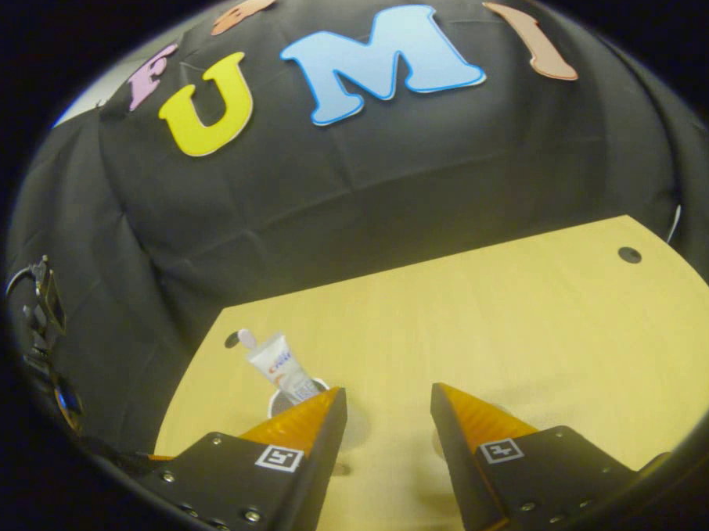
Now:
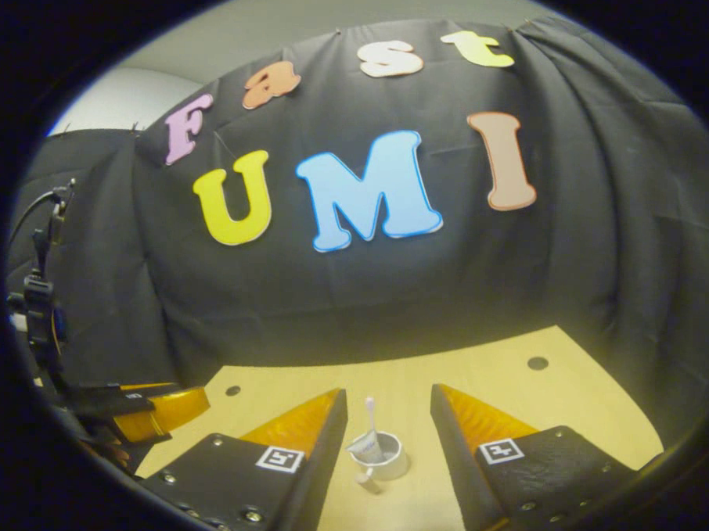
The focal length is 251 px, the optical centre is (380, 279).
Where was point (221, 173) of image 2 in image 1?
[189, 88]
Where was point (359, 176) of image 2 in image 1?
[364, 42]
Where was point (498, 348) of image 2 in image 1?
[574, 240]
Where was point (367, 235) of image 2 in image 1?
[385, 94]
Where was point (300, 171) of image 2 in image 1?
[285, 54]
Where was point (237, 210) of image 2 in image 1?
[211, 115]
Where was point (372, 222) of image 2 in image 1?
[391, 79]
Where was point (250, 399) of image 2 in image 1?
[256, 345]
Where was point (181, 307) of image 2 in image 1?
[167, 250]
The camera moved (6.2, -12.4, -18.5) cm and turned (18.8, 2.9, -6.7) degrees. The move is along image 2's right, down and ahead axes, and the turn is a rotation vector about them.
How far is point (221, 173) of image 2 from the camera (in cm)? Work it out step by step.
Match in image 1: (189, 88)
Lens distortion: too large to triangulate
Depth by eye ≈ 65.8 cm
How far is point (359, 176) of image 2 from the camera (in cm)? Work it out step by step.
Match in image 1: (364, 42)
Lens distortion: too large to triangulate
Depth by eye ≈ 62.7 cm
